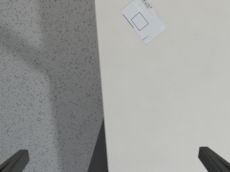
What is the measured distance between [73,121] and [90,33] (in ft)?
2.085

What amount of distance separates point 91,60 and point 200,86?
0.882 m

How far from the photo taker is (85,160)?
51.42 inches

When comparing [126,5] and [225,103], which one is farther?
[225,103]

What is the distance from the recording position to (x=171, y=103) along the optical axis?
380mm

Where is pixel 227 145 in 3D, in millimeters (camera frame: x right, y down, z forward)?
(257, 136, 393)

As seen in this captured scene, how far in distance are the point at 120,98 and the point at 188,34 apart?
0.194m

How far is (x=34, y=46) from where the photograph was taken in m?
1.163

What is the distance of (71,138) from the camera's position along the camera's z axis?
1.277 m

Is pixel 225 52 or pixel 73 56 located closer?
pixel 225 52

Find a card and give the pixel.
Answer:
(143,19)

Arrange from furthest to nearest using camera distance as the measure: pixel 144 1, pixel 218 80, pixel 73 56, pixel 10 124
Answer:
pixel 10 124, pixel 73 56, pixel 218 80, pixel 144 1

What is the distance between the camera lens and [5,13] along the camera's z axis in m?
1.130

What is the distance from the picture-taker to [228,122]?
382 millimetres

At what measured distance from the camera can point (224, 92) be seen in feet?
1.216

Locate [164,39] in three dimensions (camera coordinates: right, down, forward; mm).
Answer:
(103, -95, 356)

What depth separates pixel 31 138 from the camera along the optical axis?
129.1 centimetres

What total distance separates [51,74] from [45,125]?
39.4 cm
